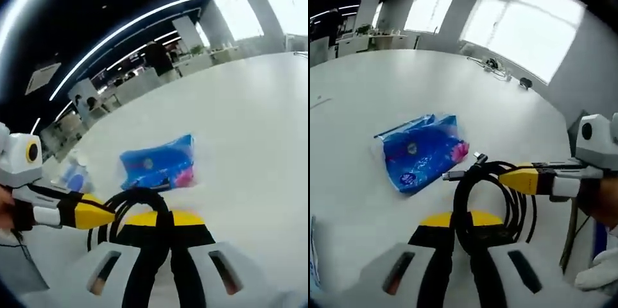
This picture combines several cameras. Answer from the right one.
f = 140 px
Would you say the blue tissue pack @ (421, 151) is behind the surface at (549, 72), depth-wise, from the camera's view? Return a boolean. false
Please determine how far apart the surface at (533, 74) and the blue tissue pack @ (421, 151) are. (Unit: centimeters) Roughly 202.5 cm.
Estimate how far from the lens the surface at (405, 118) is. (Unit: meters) Approximately 0.226 m.
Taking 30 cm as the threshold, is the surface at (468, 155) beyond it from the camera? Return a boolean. false
